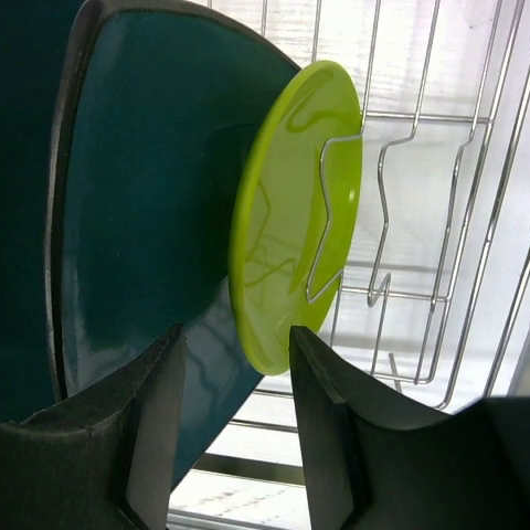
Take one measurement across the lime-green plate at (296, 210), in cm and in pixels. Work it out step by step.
True size ≈ 13.4 cm
Opposite edges: (261, 373), (328, 61)
Size in the image = √((328 - 261)² + (373 - 61)²) = 319 px
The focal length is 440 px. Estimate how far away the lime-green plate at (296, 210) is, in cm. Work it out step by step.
Distance = focal length · true size / size in the image = 440 · 13.4 / 319 = 18.5 cm
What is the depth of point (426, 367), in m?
0.31
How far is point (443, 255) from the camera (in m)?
0.28
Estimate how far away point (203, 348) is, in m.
0.18
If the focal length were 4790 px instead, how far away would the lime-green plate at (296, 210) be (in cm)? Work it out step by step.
Distance = focal length · true size / size in the image = 4790 · 13.4 / 319 = 201.2 cm
